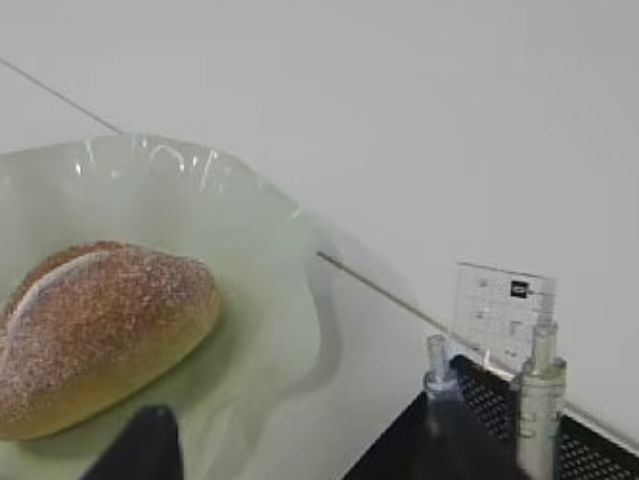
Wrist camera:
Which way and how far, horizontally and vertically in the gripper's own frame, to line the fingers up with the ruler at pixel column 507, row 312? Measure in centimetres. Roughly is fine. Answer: right 7 cm and down 6 cm
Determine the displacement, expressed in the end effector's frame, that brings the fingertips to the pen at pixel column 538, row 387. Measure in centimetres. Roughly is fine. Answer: right 7 cm, down 7 cm and forward 11 cm
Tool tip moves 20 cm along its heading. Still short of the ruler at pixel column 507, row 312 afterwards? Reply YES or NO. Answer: NO
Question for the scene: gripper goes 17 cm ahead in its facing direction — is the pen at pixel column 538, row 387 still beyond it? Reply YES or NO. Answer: NO
